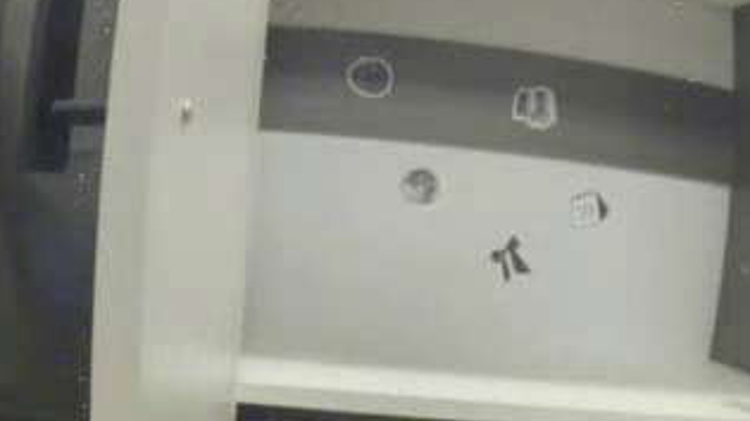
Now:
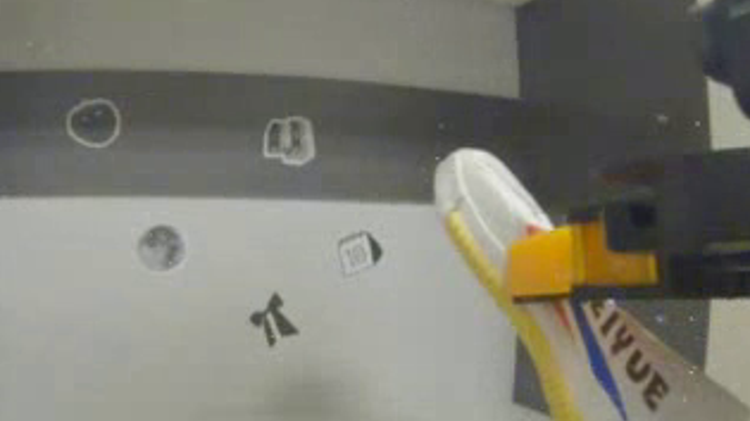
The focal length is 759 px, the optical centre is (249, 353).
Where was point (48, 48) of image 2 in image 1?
[332, 11]
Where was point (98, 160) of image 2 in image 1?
[372, 108]
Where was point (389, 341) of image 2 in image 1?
[606, 287]
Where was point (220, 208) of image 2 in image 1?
[472, 158]
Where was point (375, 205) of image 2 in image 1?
[604, 170]
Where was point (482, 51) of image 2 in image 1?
[702, 45]
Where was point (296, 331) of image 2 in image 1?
[529, 270]
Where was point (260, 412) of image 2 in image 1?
[497, 332]
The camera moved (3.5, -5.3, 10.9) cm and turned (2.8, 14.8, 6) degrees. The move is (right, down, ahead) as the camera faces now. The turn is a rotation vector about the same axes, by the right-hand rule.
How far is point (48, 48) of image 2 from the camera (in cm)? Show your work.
Same point in image 1: (332, 11)
Lens distortion: too large to triangulate
Depth ≈ 53.7 cm
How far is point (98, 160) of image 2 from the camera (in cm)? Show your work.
Same point in image 1: (372, 108)
Lens distortion: too large to triangulate
Depth ≈ 56.6 cm
